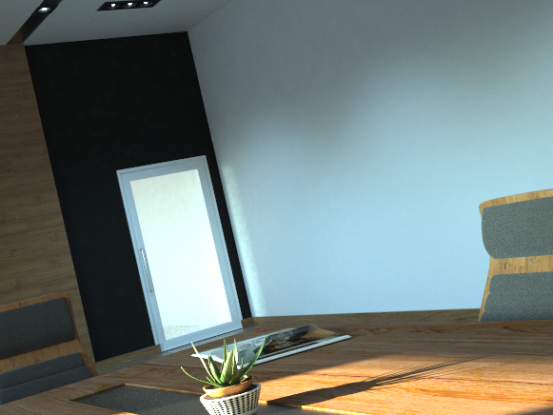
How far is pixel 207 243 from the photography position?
10.2 m

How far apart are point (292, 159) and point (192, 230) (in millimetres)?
1757

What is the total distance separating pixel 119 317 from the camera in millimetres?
9433

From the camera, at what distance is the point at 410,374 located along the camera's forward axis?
1995 mm

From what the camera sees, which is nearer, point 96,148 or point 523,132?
point 523,132

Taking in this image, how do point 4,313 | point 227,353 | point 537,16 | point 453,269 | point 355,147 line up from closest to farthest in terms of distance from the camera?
point 227,353 < point 4,313 < point 537,16 < point 453,269 < point 355,147

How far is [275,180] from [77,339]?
6049mm

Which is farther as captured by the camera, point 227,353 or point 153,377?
point 153,377

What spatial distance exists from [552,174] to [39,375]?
4.40 meters

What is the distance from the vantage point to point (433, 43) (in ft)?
23.5

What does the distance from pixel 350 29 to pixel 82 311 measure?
413 cm

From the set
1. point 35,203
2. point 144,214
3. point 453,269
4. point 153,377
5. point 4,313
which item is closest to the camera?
point 153,377

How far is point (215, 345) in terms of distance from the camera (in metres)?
3.21

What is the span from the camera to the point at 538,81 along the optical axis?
6.38m

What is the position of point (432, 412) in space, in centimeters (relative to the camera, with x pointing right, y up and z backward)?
(30, -39, -162)

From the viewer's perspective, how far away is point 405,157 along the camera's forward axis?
7659 millimetres

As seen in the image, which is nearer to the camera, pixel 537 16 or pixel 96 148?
pixel 537 16

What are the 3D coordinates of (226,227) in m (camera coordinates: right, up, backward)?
(-0.62, -0.24, -10.34)

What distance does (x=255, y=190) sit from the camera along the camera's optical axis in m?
9.79

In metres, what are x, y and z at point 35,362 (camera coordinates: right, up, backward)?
(-0.98, -0.63, -3.37)

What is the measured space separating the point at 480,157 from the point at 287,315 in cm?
352

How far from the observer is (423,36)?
7231mm

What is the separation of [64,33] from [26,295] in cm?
289
